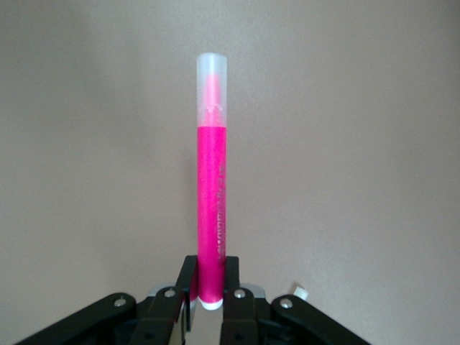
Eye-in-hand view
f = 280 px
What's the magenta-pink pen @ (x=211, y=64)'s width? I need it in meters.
Approx. 0.014 meters.
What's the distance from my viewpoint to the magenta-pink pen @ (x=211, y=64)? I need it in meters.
Approx. 0.136 meters.
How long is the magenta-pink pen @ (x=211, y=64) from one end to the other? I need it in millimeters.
Approx. 129 millimeters.
